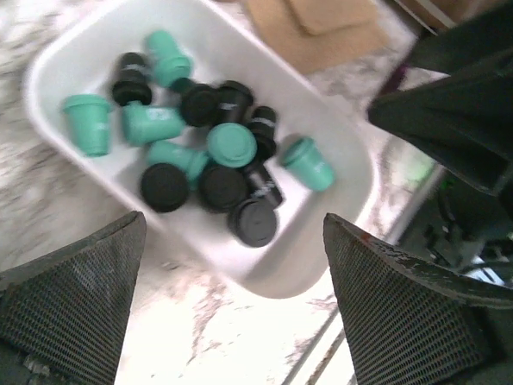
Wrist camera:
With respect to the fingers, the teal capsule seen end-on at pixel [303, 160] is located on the right.
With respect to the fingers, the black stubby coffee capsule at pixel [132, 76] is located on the left.
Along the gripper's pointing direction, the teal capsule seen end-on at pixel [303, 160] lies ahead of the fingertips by 12 centimetres.
